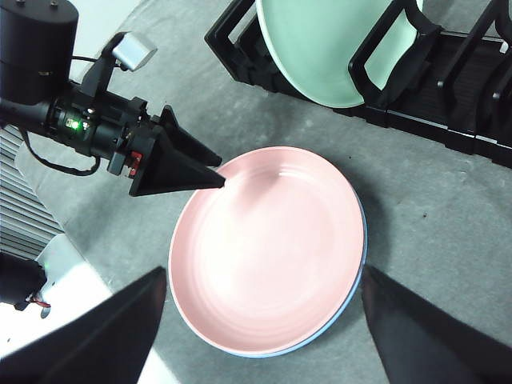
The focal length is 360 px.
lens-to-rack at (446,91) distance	28.2 centimeters.
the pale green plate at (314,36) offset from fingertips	Right by 4.8 centimeters, up by 8.5 centimeters, forward by 26.4 centimeters.
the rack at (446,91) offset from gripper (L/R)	Right by 14.3 centimeters.
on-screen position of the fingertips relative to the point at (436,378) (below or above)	Above.
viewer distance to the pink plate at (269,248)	36.1 centimeters.
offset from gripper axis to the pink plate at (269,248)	Right by 0.6 centimeters, down by 11.2 centimeters.
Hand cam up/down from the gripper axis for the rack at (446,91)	Up.
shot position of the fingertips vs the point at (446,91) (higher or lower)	Lower.
